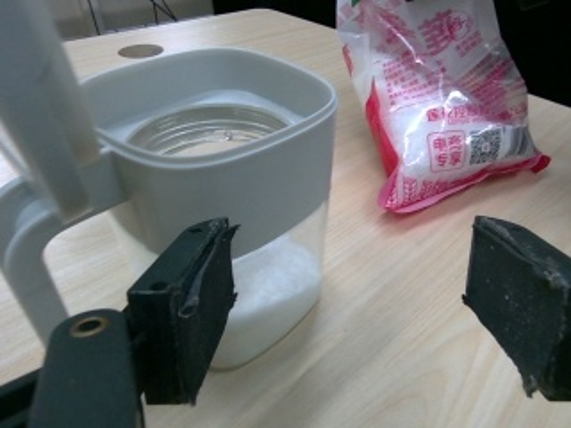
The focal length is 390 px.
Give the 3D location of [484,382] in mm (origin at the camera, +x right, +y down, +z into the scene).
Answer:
(86, 73, 159)

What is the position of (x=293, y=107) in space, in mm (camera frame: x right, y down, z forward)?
(3, -41, 151)

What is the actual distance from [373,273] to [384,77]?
5.72 inches

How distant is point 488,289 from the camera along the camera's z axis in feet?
0.282

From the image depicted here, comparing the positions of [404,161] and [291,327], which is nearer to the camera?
[291,327]

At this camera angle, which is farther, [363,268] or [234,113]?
[363,268]

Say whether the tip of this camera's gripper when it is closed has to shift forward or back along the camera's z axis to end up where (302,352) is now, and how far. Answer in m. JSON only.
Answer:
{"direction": "forward", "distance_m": 0.059}

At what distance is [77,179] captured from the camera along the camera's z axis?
7.9cm

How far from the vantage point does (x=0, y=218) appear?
11.1 centimetres

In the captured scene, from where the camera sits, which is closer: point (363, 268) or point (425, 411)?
point (425, 411)

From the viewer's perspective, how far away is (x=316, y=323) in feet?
0.598

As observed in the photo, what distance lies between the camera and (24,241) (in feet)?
0.332

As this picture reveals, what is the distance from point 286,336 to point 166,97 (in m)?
0.113

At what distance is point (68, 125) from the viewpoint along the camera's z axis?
0.071 metres

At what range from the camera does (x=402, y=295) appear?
0.195 meters

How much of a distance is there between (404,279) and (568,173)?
18.5 centimetres

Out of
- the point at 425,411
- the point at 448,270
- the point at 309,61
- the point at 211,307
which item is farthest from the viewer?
the point at 309,61

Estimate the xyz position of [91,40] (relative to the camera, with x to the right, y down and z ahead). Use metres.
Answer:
(-0.233, -0.211, 0.490)

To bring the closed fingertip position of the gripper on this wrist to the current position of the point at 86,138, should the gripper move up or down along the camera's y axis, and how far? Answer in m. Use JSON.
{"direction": "up", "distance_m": 0.022}

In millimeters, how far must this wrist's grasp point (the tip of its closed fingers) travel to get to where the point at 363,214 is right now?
133

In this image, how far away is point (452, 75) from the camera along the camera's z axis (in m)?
0.259

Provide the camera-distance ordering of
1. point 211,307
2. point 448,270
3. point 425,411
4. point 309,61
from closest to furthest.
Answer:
point 211,307, point 425,411, point 448,270, point 309,61

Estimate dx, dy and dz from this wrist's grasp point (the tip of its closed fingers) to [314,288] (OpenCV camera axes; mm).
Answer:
(-6, 26, 65)

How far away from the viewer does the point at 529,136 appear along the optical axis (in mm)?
258

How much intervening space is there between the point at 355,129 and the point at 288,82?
0.189 metres

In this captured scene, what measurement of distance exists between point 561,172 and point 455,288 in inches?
6.54

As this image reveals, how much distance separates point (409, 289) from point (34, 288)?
0.159 metres
